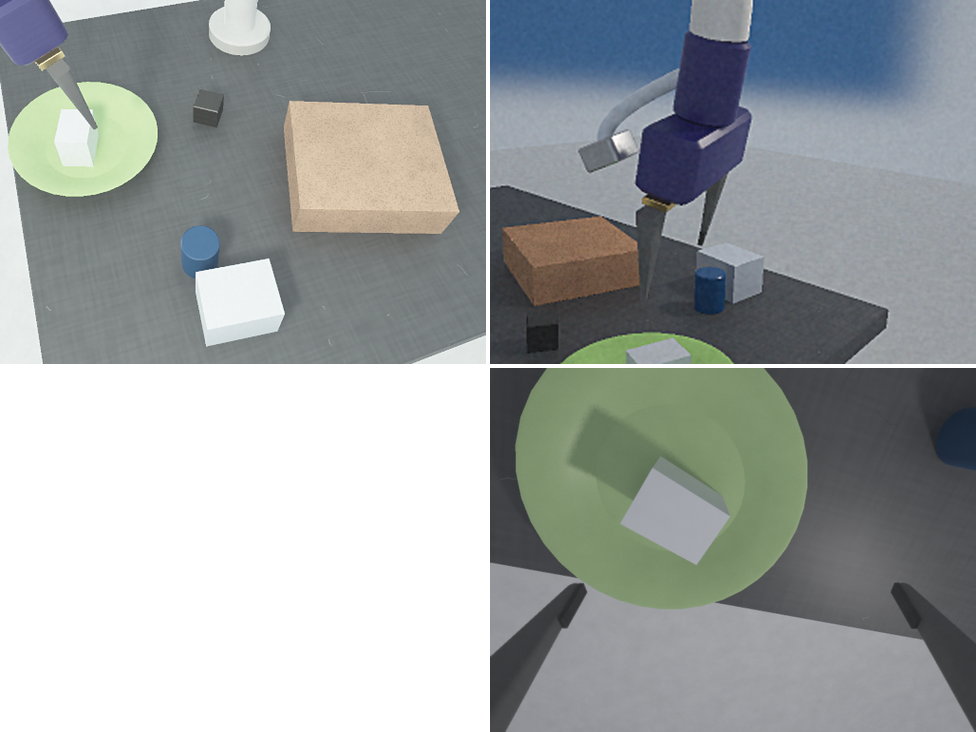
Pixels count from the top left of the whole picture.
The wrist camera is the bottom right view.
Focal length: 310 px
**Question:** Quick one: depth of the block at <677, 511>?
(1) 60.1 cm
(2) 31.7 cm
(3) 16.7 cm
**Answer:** 3

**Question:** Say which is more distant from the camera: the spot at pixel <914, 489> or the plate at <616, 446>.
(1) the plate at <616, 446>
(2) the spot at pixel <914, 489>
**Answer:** 2

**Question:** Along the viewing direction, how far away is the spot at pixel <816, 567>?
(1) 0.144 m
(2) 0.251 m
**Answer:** 2

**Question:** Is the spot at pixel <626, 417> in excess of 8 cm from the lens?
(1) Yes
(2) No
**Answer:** 1

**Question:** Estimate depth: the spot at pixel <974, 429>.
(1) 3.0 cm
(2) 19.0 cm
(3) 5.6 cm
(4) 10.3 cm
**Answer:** 2

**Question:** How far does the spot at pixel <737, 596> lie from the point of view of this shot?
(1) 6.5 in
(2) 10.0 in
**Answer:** 2

